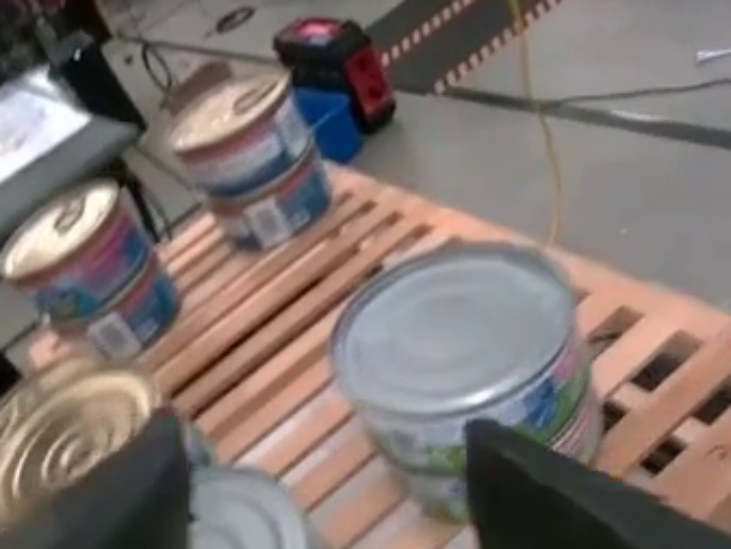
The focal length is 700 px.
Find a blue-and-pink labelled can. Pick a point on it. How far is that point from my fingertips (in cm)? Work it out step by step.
Where the fingertips would meet: at (336, 443), depth ~ 10.9 cm
Blue-and-pink labelled can: at (265, 215), depth ~ 44.2 cm
Forward = object depth - fingertip depth = 44.2 - 10.9 = 33.3 cm
Right of the fingertips ~ -1.2 cm
Down from the fingertips ~ -8.6 cm
Straight-line distance = sqrt(forward**2 + right**2 + down**2) = sqrt(33.3**2 + (-1.2)**2 + (-8.6)**2) = 34.4 cm
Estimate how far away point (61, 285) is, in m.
0.40
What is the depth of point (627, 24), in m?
2.47
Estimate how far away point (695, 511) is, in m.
0.23
